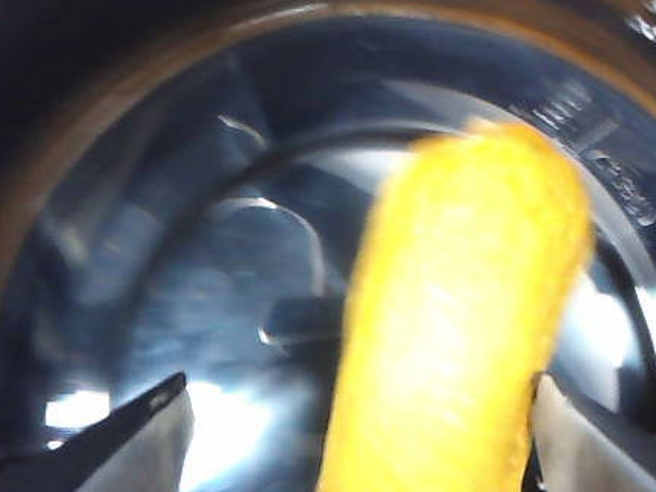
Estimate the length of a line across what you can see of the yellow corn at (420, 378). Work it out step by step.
Actual span: about 3.6 cm
Edges: (341, 358), (530, 407)
Span in the image = sqrt((530 - 341)^2 + (407 - 358)^2) = 195 px
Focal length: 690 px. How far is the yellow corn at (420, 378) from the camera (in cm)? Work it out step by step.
Distance from the camera = focal length * actual span / span in the image = 690 * 3.6 / 195 = 12.7 cm
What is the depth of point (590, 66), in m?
0.159
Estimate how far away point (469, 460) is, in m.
0.119
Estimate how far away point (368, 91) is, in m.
0.168
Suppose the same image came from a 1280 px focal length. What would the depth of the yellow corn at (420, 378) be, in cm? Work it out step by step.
Distance from the camera = focal length * actual span / span in the image = 1280 * 3.6 / 195 = 23.6 cm
